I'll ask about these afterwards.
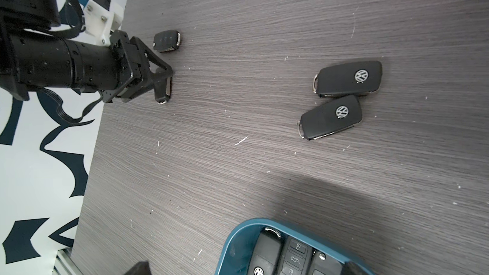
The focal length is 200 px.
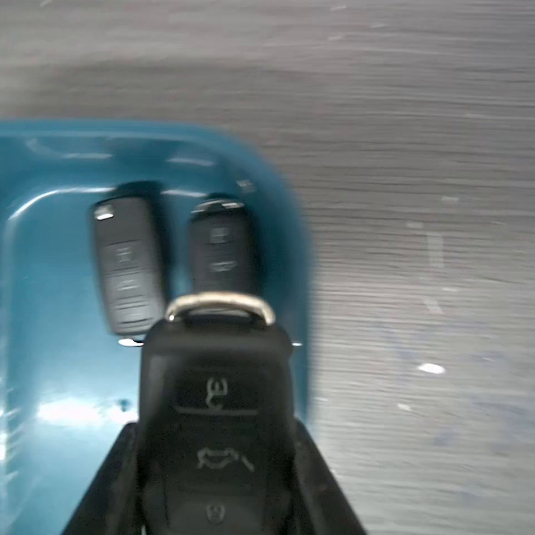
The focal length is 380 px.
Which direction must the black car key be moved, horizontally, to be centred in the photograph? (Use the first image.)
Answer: left
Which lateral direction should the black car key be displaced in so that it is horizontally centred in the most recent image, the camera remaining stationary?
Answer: right
